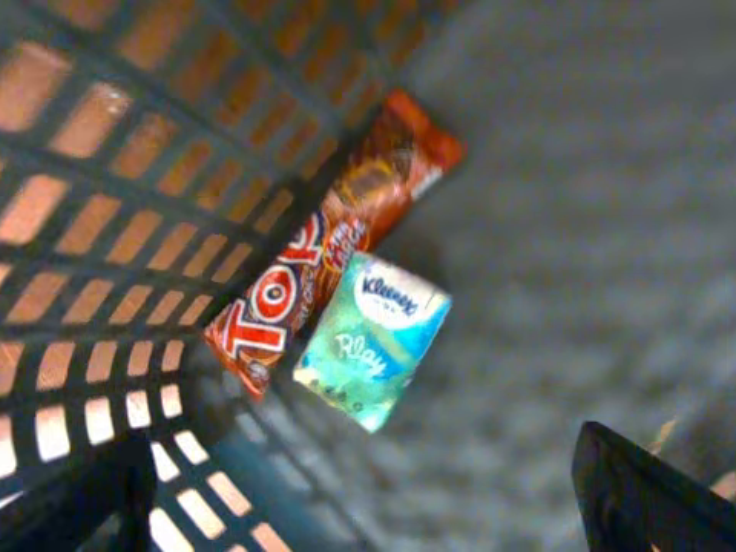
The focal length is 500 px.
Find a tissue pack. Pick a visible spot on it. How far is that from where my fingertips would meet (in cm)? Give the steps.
Where the fingertips would meet: pixel (363, 453), depth: about 9.5 cm
Tissue pack: pixel (373, 341), depth: about 23.7 cm
Forward = object depth - fingertip depth = 23.7 - 9.5 = 14.2 cm
Right of the fingertips: about 0.3 cm
Down from the fingertips: about -0.4 cm
Straight-line distance = sqrt(forward^2 + right^2 + down^2) = sqrt(14.2^2 + 0.3^2 + (-0.4)^2) = 14.2 cm
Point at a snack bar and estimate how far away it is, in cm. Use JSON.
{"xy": [321, 244], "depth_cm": 25.5}
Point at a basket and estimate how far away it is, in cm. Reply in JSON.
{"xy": [45, 244], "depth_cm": 17.4}
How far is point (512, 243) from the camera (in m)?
0.250
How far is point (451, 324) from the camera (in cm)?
25.7
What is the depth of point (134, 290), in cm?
22.4
